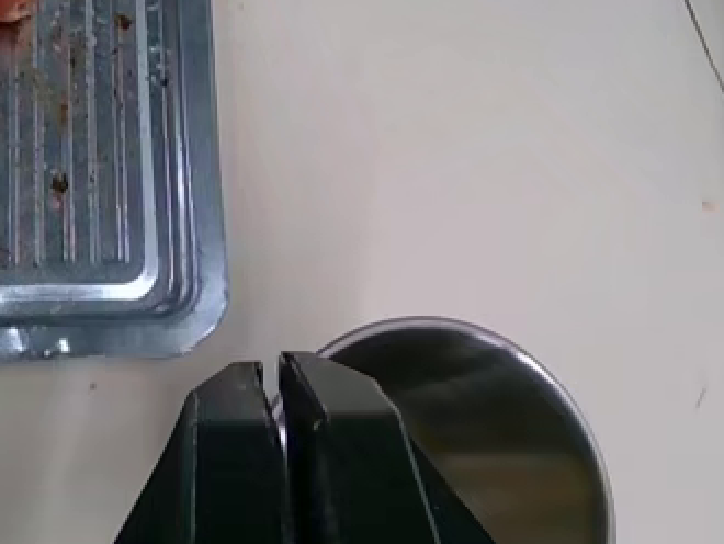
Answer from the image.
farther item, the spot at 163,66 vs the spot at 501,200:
The spot at 501,200
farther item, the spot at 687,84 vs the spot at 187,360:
The spot at 687,84
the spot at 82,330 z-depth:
8 in
